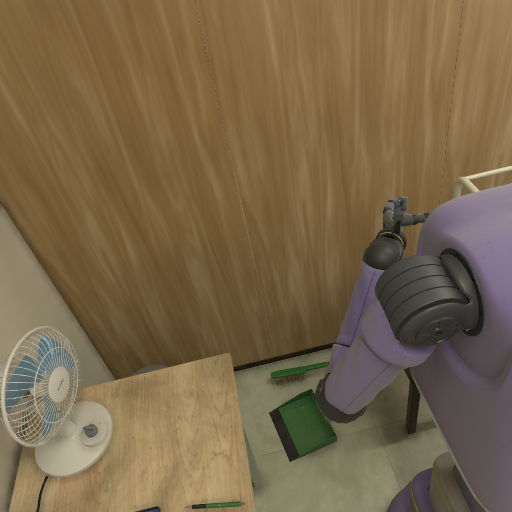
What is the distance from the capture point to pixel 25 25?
120.4 centimetres

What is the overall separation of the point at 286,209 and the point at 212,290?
470 millimetres

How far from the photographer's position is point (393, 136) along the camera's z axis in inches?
63.07

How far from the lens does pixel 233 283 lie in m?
1.92

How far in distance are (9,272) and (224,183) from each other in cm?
73.7

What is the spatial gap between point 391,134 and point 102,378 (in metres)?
1.53

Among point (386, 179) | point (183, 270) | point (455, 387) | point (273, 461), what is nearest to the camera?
point (455, 387)

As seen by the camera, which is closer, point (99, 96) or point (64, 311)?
point (99, 96)

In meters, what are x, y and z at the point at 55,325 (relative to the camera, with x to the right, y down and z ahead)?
(-0.722, 0.250, 1.698)

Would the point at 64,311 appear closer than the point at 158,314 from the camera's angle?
Yes

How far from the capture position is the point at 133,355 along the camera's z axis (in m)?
2.10

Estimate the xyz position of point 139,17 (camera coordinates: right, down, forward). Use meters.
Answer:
(-0.306, -0.626, 1.237)

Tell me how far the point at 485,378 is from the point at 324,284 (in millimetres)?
1386

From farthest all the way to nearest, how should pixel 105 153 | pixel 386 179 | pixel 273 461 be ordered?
pixel 273 461
pixel 386 179
pixel 105 153

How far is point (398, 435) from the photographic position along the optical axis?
1945 millimetres

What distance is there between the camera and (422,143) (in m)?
1.64

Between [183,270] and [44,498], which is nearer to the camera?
[44,498]

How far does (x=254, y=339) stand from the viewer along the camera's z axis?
2175mm

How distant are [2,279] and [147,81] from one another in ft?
2.39

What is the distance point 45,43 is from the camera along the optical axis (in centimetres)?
123.9

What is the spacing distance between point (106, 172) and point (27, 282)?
0.46m

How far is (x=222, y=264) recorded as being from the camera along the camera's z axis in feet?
6.05

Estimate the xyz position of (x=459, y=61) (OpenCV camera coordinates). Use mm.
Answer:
(634, -606, 1468)
